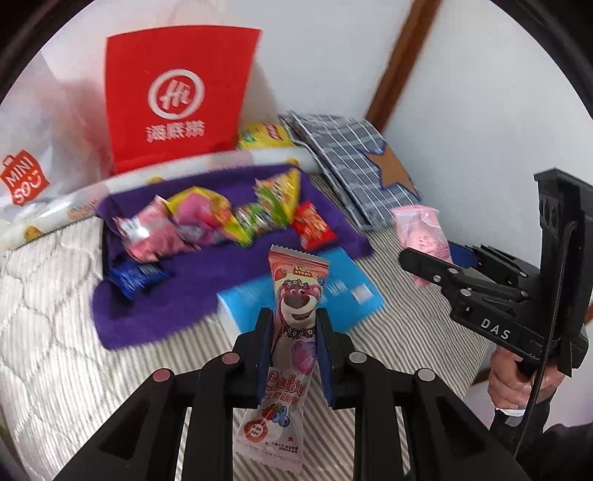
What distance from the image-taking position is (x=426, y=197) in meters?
0.57

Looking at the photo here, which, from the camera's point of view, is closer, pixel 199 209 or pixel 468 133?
pixel 199 209

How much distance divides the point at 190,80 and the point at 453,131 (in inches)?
24.00

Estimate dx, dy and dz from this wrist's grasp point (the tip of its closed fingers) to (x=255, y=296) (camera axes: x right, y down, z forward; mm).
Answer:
(-31, 0, 62)

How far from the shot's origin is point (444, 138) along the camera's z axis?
45.3cm

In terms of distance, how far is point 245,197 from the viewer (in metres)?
0.35

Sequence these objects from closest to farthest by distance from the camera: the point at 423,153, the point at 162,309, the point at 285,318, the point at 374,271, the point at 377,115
the point at 285,318
the point at 162,309
the point at 374,271
the point at 423,153
the point at 377,115

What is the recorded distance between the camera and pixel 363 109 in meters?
0.58

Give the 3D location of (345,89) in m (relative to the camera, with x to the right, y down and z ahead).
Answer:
(0.147, -0.464, 0.495)

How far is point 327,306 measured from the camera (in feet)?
0.67

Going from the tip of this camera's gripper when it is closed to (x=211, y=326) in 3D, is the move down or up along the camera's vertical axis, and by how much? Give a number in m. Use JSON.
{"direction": "down", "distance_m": 0.040}

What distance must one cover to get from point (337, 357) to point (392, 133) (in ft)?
2.39

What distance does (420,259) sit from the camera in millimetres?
149

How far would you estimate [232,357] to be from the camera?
76 millimetres

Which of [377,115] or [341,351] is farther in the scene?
[377,115]

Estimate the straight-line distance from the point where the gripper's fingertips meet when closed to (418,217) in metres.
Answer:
0.13

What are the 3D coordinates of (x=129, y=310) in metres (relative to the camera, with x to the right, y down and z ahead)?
(-0.171, 0.057, 0.188)

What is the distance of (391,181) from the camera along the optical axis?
1.554 ft

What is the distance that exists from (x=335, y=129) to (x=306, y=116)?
7.9 cm

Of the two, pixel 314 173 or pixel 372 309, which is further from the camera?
pixel 314 173

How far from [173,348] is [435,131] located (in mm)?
731

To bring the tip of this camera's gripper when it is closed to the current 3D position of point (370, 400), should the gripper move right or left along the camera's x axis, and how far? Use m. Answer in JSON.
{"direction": "right", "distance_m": 0.023}

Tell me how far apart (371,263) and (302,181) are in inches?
7.06

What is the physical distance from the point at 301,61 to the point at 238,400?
1.940ft

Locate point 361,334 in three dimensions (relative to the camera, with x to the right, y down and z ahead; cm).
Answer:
(8.4, 9.6, 26.0)

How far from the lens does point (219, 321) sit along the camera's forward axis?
22.8 centimetres

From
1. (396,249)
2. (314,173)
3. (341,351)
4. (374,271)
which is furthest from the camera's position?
(314,173)
